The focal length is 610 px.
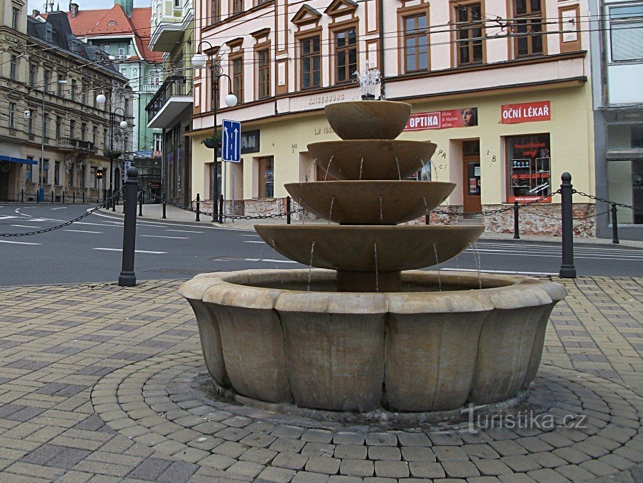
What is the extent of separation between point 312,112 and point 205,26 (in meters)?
10.1

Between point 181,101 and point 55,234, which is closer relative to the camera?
point 55,234

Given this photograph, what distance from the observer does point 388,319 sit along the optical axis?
3146mm

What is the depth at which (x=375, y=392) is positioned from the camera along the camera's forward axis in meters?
3.27

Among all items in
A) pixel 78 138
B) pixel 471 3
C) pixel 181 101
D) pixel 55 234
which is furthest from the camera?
pixel 78 138

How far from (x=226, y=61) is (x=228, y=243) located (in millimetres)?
17428

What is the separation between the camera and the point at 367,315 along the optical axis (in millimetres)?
3059

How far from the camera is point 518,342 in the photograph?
11.4 feet

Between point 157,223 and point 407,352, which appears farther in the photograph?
point 157,223

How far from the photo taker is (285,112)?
26953 millimetres

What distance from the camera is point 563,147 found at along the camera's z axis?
2006 cm

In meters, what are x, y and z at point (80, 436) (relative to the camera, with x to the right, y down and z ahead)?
(-1.21, 0.98, 3.08)

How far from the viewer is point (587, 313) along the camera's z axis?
682cm

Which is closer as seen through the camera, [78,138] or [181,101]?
[181,101]

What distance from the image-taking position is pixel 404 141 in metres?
4.19

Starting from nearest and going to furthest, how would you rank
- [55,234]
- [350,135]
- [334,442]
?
[334,442]
[350,135]
[55,234]

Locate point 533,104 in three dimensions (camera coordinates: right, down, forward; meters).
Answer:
(7.12, -4.59, 20.55)

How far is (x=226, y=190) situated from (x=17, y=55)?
34499mm

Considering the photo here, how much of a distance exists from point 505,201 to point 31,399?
19.5 m

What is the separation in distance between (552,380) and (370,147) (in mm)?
2056

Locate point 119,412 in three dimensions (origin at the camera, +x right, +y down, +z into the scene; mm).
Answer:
(-1143, 965, 3455)

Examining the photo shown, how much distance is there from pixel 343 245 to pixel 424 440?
1.23 meters

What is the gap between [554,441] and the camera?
3.07m
